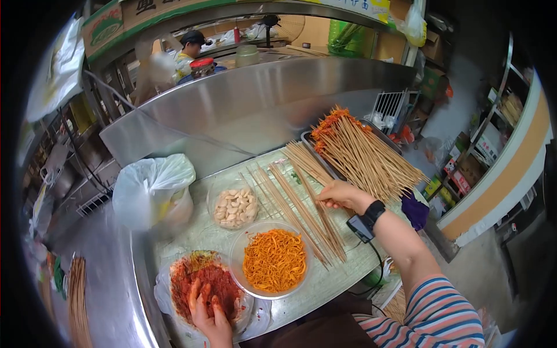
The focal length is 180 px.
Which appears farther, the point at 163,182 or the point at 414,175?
the point at 414,175

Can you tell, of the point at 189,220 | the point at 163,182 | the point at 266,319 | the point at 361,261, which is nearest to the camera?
the point at 266,319

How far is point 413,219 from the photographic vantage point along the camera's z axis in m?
0.498

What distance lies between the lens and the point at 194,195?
1.852ft

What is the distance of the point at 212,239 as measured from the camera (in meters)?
0.478

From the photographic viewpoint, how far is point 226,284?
38.4cm

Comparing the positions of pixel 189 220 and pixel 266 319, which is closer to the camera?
pixel 266 319

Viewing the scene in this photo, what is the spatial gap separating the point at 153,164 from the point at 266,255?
392mm

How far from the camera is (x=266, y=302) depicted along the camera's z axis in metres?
0.354

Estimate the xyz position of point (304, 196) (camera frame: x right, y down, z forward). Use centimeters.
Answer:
(5.6, 3.9, 56.6)

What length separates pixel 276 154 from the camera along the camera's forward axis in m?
0.677

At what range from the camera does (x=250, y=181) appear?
0.598 meters

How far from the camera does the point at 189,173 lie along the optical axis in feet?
1.400

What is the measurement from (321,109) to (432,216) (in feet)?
3.992

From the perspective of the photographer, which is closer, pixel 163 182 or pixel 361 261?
pixel 163 182

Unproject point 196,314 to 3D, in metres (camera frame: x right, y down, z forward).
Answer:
(-0.173, 0.248, 0.240)

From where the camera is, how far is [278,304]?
0.372 m

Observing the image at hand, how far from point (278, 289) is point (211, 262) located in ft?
0.614

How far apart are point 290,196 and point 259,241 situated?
0.211m

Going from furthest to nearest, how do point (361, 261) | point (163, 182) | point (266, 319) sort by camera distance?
point (361, 261)
point (163, 182)
point (266, 319)

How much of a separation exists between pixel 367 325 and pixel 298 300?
0.215 m

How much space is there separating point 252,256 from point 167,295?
0.287 m

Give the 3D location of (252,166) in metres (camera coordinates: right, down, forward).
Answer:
(-0.125, -0.064, 0.641)
